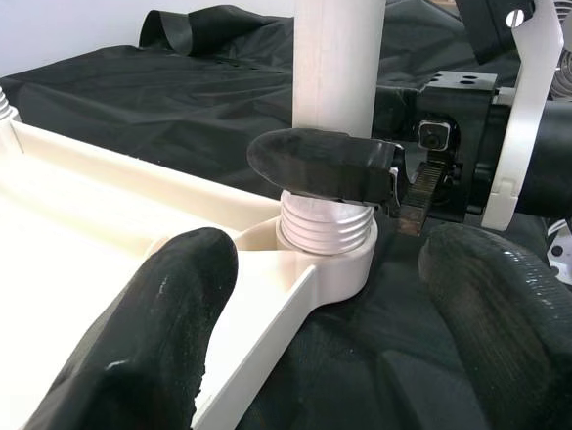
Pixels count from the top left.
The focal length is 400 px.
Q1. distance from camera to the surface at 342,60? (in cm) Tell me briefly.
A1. Along the camera's viewing axis, the surface at 342,60 is 16.9 cm out.

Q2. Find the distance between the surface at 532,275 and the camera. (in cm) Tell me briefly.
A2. Along the camera's viewing axis, the surface at 532,275 is 6.7 cm out.

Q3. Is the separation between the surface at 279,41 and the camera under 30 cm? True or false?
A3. false

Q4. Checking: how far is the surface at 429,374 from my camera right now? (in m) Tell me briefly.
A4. From where the picture was taken, the surface at 429,374 is about 0.184 m away.

